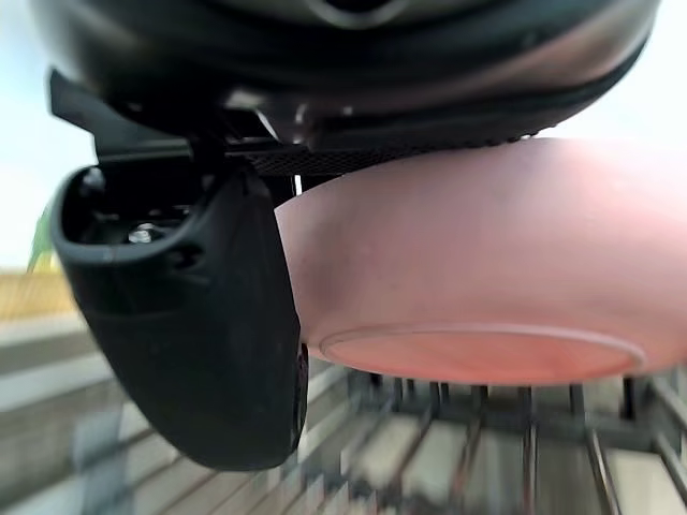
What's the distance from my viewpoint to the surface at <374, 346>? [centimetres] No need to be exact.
Around 11 centimetres.
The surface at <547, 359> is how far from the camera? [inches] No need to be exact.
Looks like 4 inches.
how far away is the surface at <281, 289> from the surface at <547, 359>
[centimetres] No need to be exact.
Somewhere around 10 centimetres.
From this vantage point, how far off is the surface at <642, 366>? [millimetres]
It's roughly 94 millimetres from the lens.
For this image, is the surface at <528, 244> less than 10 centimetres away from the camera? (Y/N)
Y
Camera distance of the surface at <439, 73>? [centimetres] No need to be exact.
Around 4 centimetres.
